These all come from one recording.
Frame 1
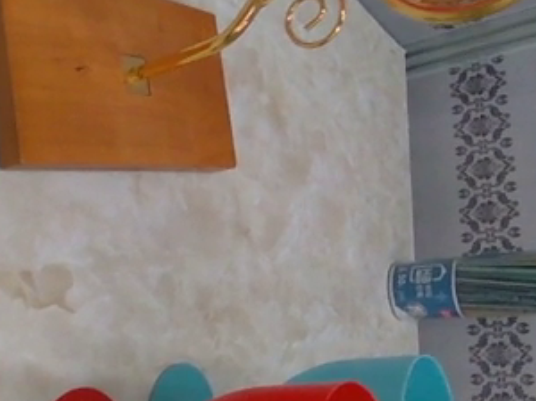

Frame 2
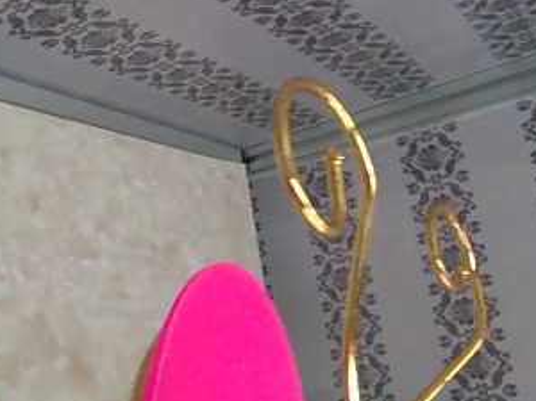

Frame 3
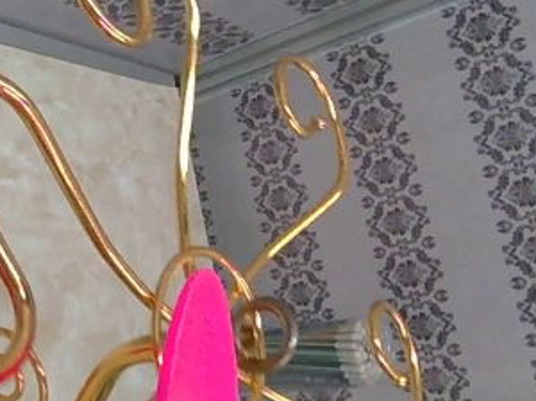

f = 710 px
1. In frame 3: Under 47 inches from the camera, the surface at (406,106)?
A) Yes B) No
A
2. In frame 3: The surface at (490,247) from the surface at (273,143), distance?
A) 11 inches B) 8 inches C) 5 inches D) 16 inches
A
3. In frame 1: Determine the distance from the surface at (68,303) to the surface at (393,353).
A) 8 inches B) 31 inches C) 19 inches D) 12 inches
C
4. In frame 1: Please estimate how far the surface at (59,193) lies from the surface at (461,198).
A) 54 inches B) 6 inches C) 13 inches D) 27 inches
D
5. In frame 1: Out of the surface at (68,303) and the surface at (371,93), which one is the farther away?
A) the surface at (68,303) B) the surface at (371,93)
B
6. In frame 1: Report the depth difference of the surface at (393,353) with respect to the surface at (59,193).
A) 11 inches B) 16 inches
B
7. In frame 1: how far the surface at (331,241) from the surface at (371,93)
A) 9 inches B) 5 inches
A
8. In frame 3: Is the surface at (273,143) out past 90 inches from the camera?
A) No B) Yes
A
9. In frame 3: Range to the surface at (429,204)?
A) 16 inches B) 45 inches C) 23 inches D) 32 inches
D
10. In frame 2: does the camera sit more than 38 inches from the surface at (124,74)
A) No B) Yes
A
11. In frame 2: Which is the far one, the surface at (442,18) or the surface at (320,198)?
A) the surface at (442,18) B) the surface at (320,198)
B
